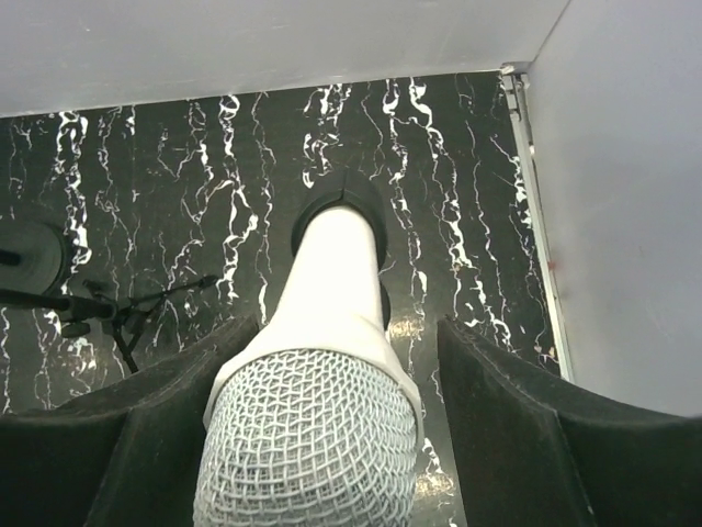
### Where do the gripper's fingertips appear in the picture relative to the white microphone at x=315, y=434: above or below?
above

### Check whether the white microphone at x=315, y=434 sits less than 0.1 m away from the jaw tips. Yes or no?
yes

